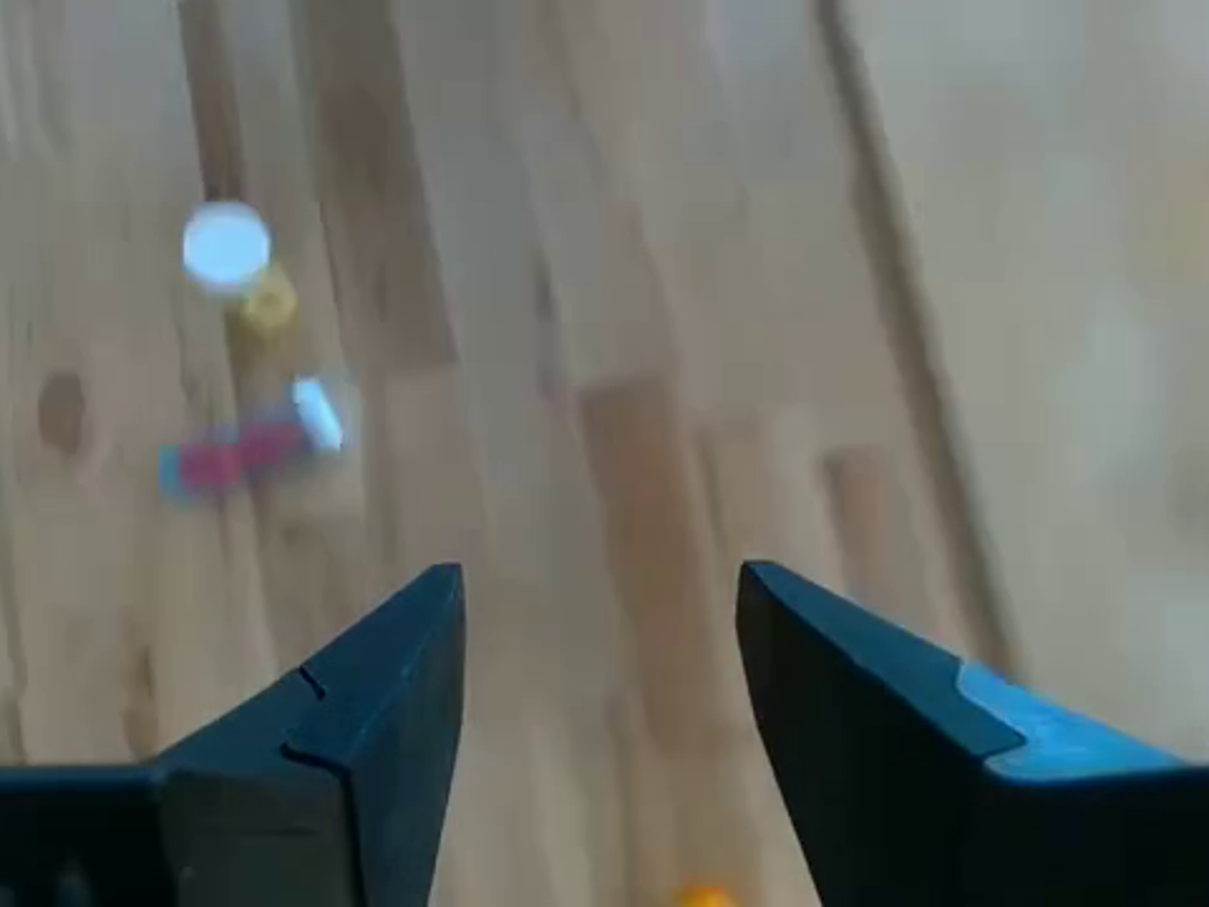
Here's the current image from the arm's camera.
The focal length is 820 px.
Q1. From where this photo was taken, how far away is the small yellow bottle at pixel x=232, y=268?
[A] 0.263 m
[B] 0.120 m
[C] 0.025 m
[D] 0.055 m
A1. A

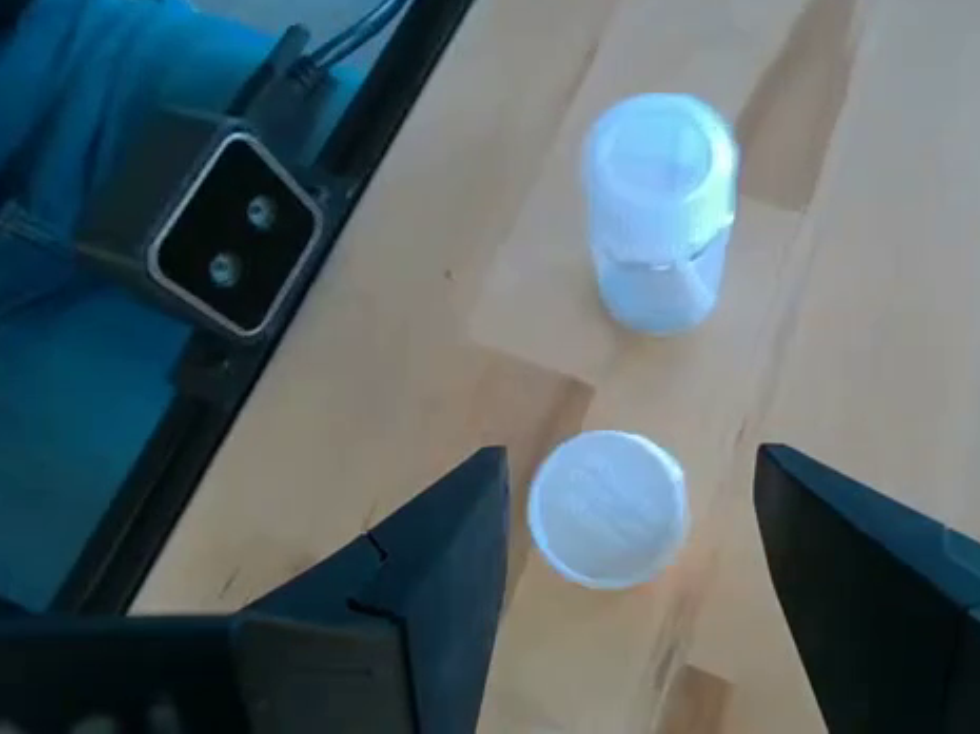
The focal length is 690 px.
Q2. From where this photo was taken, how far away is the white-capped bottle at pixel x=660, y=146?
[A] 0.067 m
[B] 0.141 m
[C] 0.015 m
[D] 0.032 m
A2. B

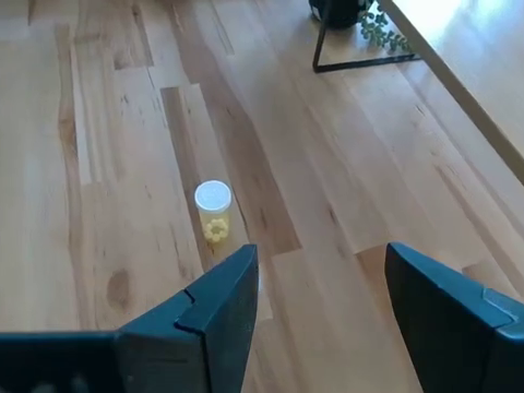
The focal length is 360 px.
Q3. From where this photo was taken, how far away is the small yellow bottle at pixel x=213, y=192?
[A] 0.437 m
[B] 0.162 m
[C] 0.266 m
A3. C

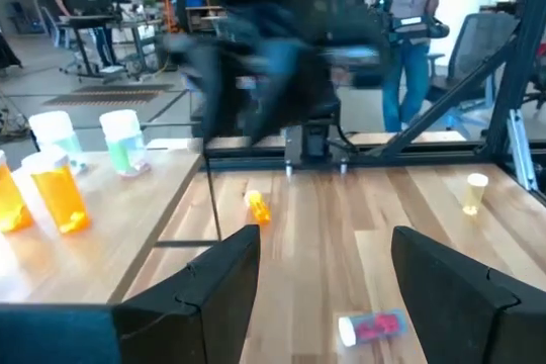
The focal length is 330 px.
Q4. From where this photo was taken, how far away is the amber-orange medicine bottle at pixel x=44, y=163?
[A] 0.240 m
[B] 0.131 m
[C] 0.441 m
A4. A

